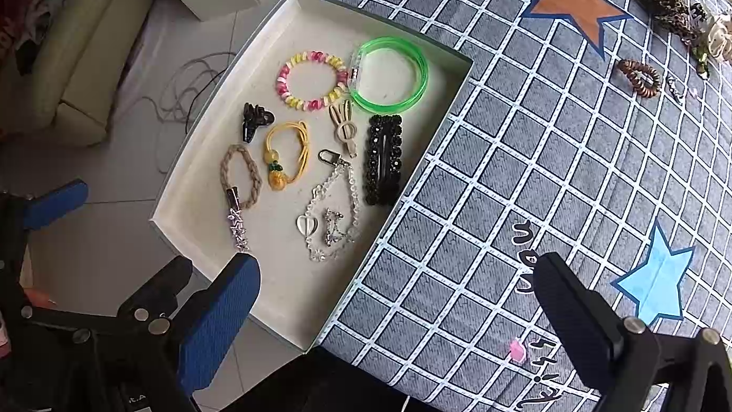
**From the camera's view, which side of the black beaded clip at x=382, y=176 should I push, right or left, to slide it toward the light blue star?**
left

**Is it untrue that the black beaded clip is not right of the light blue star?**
no

